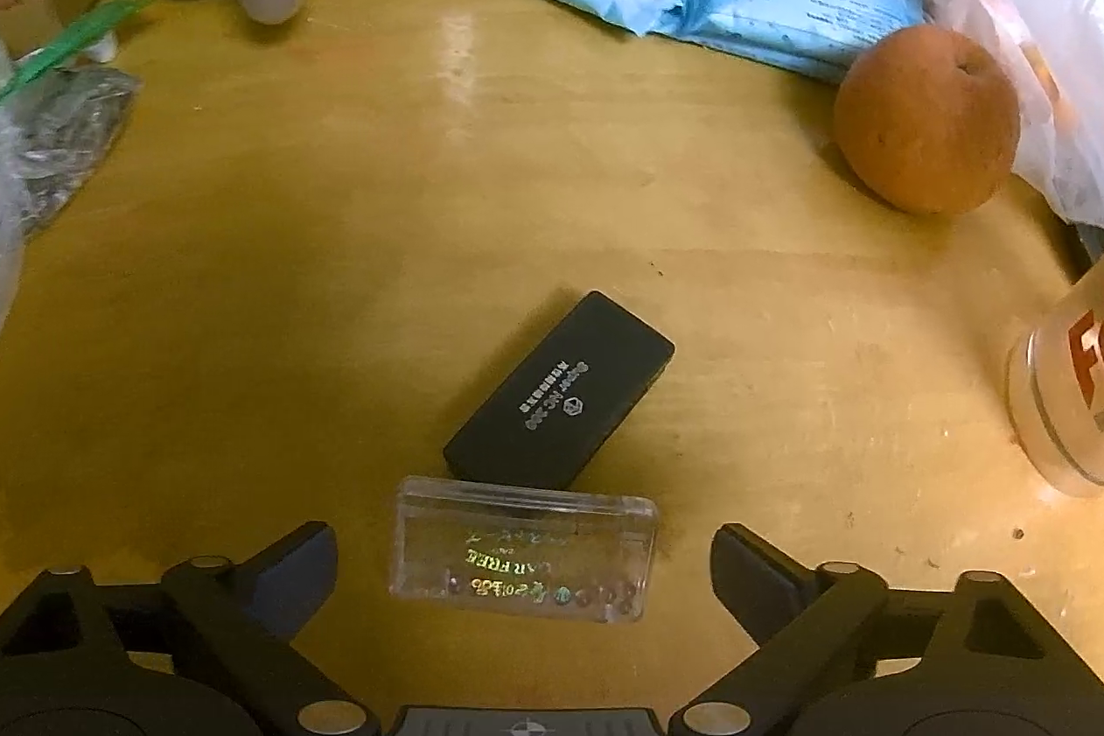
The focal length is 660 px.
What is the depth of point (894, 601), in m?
0.081
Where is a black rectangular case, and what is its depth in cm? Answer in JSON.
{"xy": [560, 389], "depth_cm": 18.2}
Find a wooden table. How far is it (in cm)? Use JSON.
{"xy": [270, 256], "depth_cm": 22.2}
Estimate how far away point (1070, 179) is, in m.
0.214
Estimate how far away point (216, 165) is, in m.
0.244
